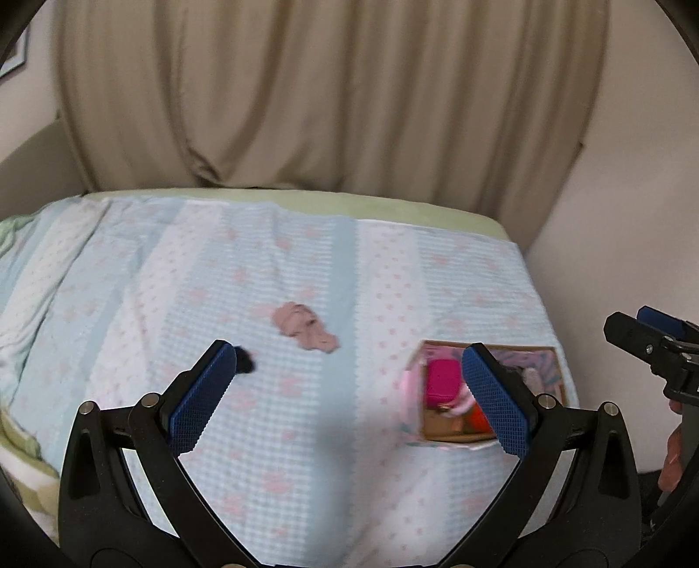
Operator: Quick one: depth of the surface at <338, 51> (centimetres)? Write numbers in words.
Robot: forty-nine centimetres
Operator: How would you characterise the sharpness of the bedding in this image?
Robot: Soft and slightly blurry
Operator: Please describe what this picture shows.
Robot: A black gripper with blue pads is positioned over a bed with a pale blue and white patterned cover, on which lie a crumpled pinkish cloth, a small black item and an open box of assorted objects.
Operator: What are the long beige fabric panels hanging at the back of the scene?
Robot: Curtains
Operator: Quick one: depth of the crumpled pale pink cloth at <306, 328> (centimetres)? Write numbers in words.
Robot: fifty-one centimetres
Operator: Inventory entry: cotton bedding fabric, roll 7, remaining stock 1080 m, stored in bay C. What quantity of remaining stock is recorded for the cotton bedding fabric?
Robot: 1080 m
